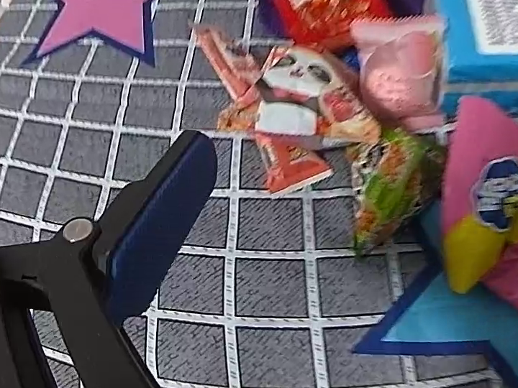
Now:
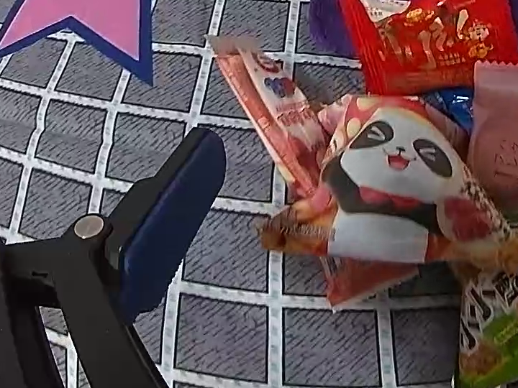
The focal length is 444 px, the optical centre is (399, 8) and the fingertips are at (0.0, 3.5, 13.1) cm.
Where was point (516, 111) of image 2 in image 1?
[384, 52]
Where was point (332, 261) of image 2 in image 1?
[266, 151]
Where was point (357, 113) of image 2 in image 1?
[277, 54]
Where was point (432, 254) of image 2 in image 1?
[322, 132]
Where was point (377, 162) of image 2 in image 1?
[284, 75]
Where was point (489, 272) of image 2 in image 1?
[364, 150]
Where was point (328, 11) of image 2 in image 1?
[270, 7]
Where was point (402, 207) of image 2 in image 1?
[298, 98]
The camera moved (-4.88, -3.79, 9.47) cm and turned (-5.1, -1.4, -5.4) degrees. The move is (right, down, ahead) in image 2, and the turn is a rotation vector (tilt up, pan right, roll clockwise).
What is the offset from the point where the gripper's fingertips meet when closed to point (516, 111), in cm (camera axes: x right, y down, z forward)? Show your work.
In image 1: (384, 52)
Lens distortion: small
With the camera's turn undone = (384, 52) rotated by (5.1, 1.4, 5.4) degrees = (393, 11)
Shift in x = 393 − 516 = -123 px
Pixels from centre = 393 − 399 = -6 px
Depth = (focal length × move right − pixels from centre × move ahead) ÷ shift = (444 × (-4.88) − (-6) × 9.47) ÷ (-123) = (-2166.72 − (-56.82)) ÷ (-123) = -2109.9 ÷ (-123) = 17.2 cm
Right of the camera ≈ 4.7 cm
Down from the camera ≈ 4.2 cm
From the fingertips = (right, down, depth) − fingertips = (4.7, 4.2, 17.2) − (0.0, 3.5, 13.1) = (4.7, 0.7, 4.1) cm
Between the fingers? no
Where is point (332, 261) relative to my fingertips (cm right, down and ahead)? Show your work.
In image 1: (266, 151)
Lens distortion: too large to triangulate
Depth by eye ≈ 14.5 cm
Right of the camera ≈ -2.5 cm
Down from the camera ≈ 9.4 cm
From the fingertips = (right, down, depth) − fingertips = (-2.5, 9.4, 14.5) − (0.0, 3.5, 13.1) = (-2.5, 5.9, 1.4) cm
Between the fingers? no
